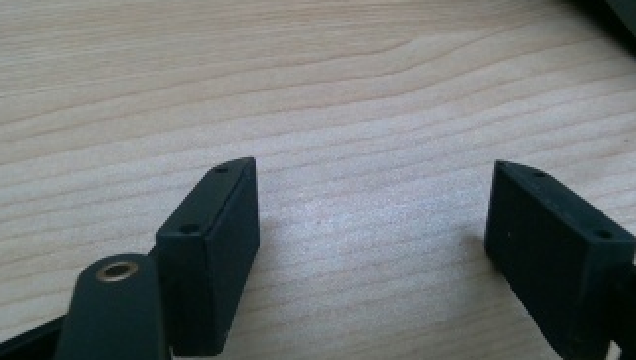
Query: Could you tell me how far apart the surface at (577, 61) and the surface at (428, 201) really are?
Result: I get 7.6 centimeters.
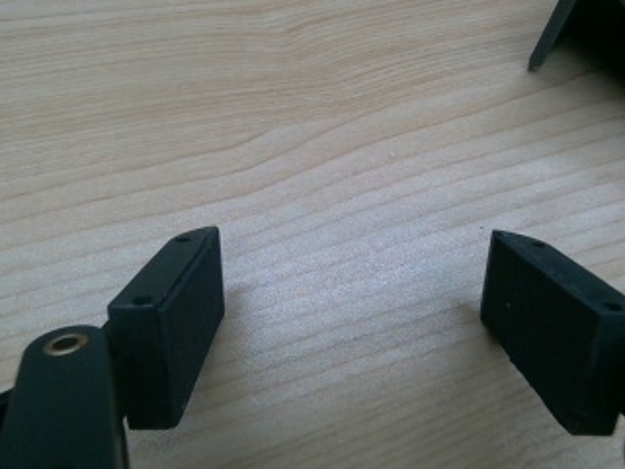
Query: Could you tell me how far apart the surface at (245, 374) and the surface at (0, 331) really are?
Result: I get 6.4 centimeters.
